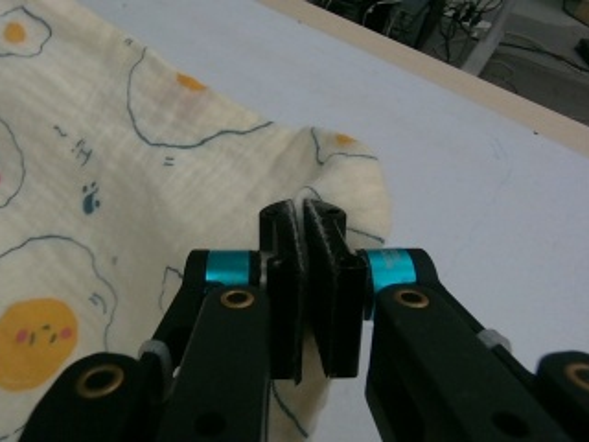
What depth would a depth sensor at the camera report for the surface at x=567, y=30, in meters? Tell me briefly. Maybe 1.944 meters.
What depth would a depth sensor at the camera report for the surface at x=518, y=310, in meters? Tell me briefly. Maybe 0.191 meters.
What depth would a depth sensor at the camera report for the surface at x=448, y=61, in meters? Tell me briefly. Maybe 1.651 meters.
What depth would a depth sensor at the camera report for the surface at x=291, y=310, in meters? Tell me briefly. Maybe 0.083 meters.
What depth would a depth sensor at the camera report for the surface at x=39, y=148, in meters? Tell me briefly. Maybe 0.179 meters.
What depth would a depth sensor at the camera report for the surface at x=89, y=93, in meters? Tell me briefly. Maybe 0.174 meters.
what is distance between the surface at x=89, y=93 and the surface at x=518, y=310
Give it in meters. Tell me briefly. About 0.219 meters, straight-line.
